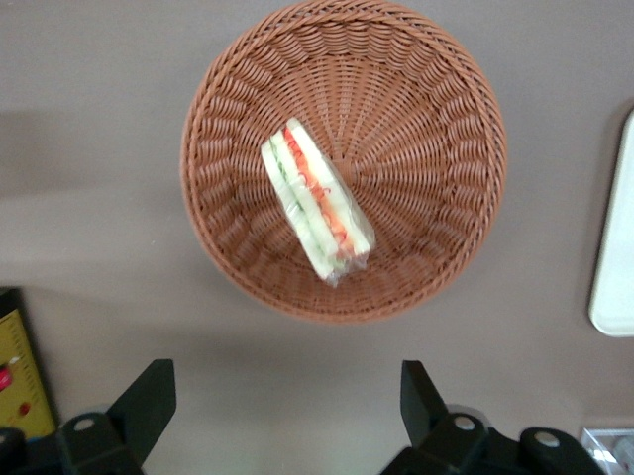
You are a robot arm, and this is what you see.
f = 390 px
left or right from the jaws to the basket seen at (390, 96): Right
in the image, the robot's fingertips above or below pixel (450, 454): Above
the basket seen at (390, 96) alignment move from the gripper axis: Right: 8.0 centimetres / up: 15.5 centimetres
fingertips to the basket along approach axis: 22.4 centimetres
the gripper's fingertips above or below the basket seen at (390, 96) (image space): Below
